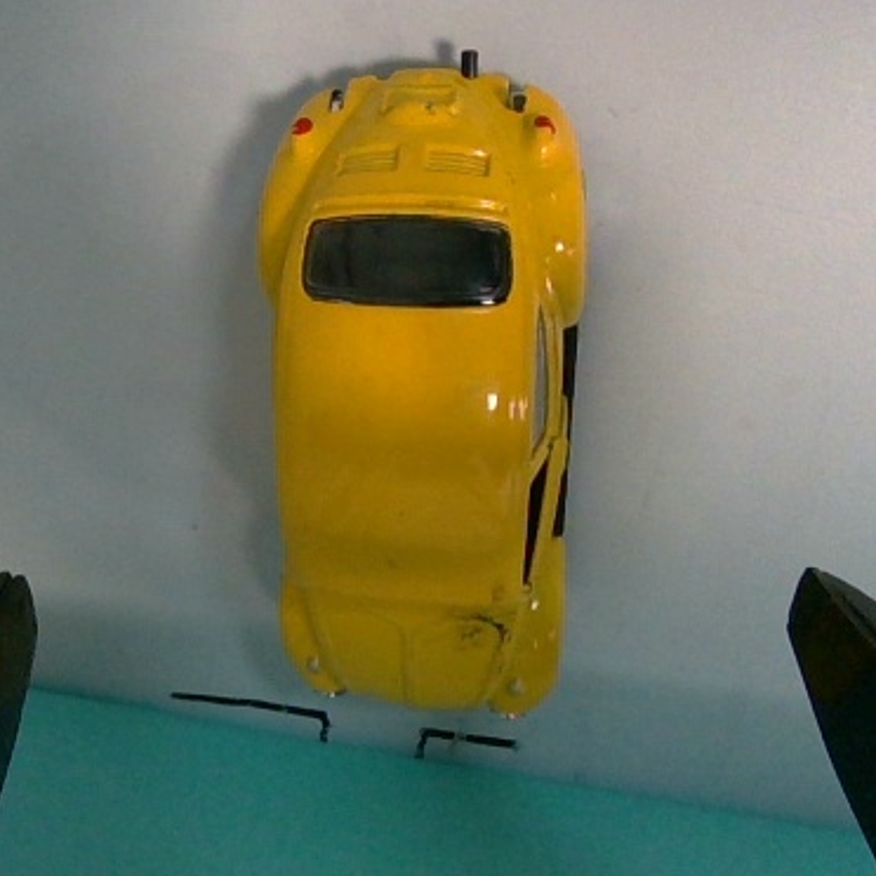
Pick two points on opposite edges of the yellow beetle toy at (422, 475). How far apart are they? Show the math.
True span ≈ 9.3 cm
Edge pixels: (422, 69), (422, 709)
Span in pixels = 709 - 69 = 640 px
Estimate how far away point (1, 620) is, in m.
0.090
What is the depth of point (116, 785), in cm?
17.6
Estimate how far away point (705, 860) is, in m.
0.160
